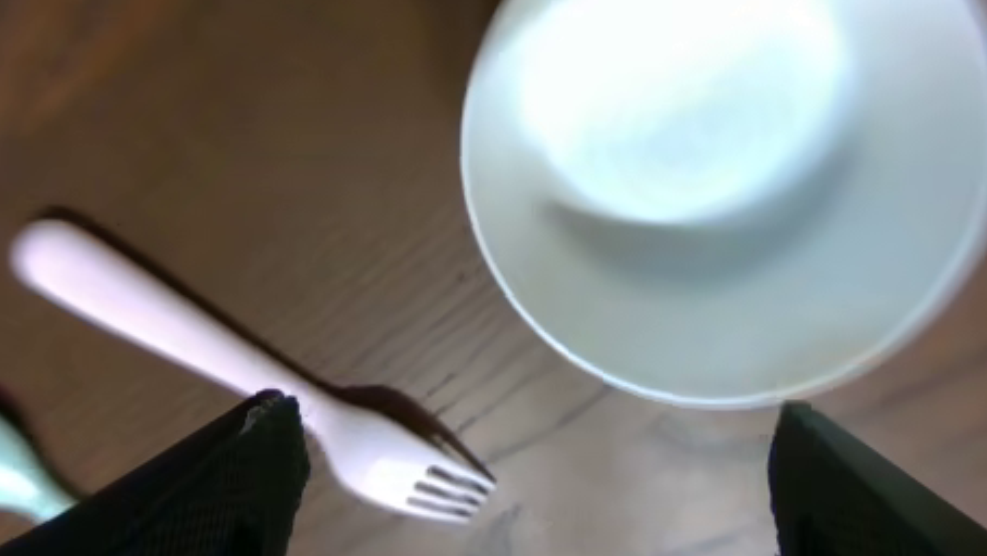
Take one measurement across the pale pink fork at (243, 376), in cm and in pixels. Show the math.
True span ≈ 16.1 cm
Edge pixels: (19, 238), (471, 516)
Span in the image = sqrt((471 - 19)^2 + (516 - 238)^2) = 531 px
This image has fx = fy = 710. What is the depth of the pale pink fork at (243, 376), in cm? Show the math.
Depth = focal length * true span / span in the image = 710 * 16.1 / 531 = 21.5 cm
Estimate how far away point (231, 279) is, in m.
0.211
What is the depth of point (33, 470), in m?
0.220
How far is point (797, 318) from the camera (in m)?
0.182
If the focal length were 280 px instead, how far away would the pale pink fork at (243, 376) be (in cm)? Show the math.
Depth = focal length * true span / span in the image = 280 * 16.1 / 531 = 8.5 cm
